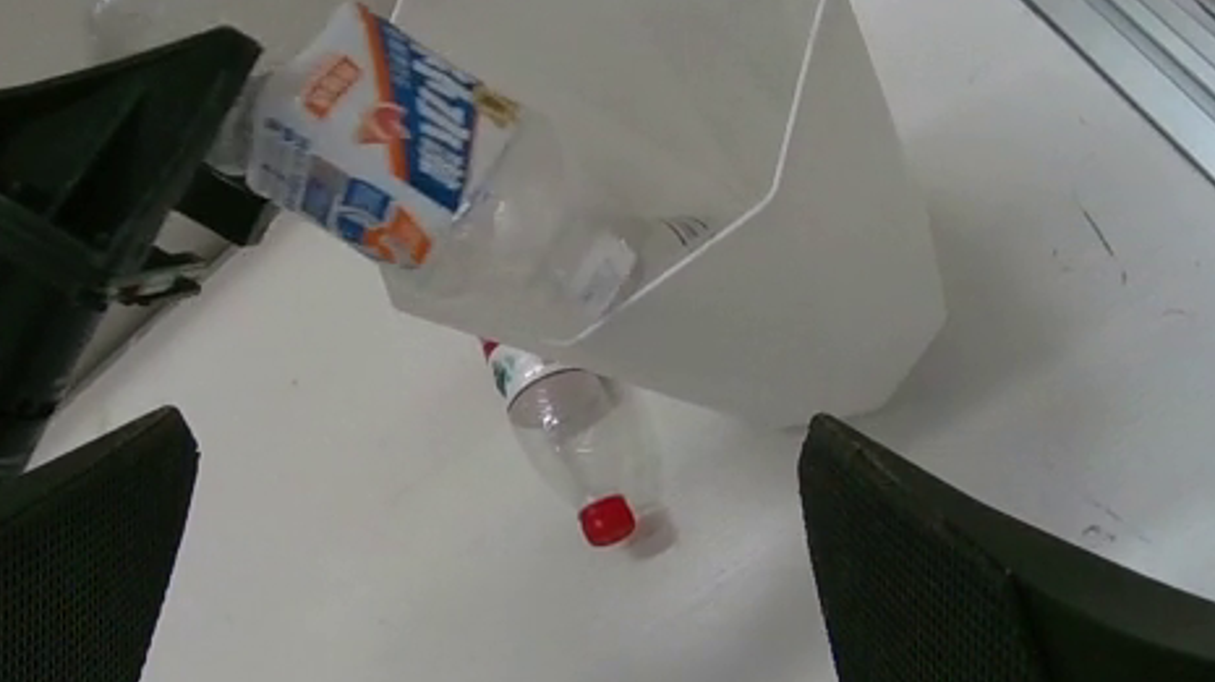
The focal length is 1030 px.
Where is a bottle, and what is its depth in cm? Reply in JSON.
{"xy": [578, 424], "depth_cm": 67.6}
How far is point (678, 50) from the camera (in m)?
0.532
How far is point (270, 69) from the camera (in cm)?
32.6
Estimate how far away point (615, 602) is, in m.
0.636
